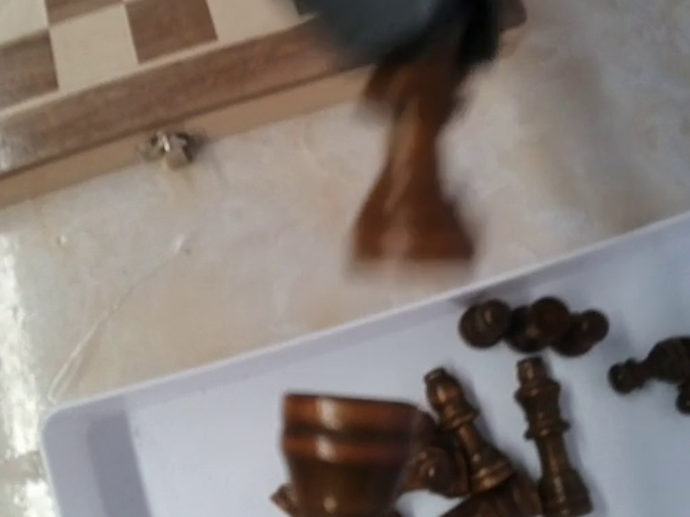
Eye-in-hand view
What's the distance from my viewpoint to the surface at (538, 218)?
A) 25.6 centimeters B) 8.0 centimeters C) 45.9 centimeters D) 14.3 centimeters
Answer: A
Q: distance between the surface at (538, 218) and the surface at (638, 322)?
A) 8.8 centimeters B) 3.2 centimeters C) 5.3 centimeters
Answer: C
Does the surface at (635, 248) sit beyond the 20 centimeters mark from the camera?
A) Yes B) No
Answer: A
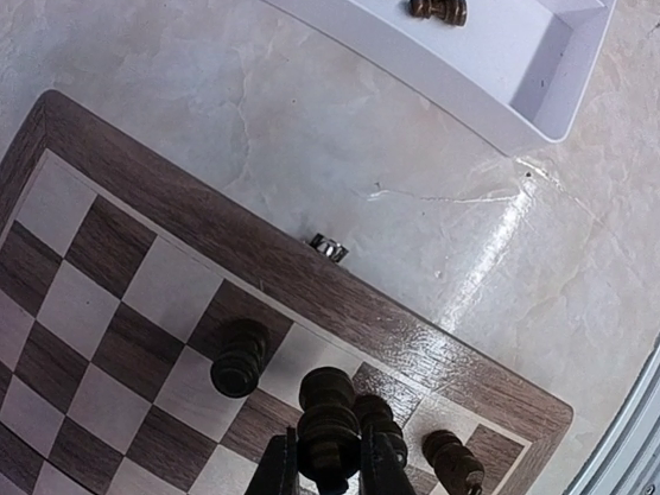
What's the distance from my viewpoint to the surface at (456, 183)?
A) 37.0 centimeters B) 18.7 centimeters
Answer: B
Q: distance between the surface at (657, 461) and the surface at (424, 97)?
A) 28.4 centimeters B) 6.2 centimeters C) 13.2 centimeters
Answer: A
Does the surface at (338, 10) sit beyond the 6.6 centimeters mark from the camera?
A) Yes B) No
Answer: A
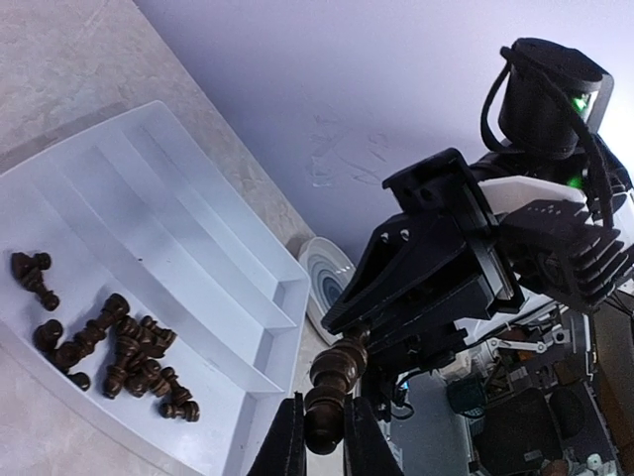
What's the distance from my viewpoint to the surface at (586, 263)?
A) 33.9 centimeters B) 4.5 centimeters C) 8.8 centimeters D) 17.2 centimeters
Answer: C
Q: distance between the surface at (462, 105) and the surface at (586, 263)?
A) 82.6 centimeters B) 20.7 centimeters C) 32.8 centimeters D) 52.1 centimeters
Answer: D
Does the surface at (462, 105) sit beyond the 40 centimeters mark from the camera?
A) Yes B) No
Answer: A
